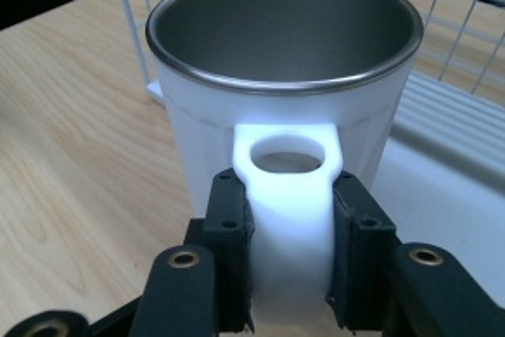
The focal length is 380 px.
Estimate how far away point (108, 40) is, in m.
0.379
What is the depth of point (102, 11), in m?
0.418
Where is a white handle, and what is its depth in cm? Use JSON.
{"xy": [287, 192], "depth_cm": 8.1}
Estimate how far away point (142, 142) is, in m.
0.284
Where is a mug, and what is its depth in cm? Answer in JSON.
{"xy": [260, 114], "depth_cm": 9.5}
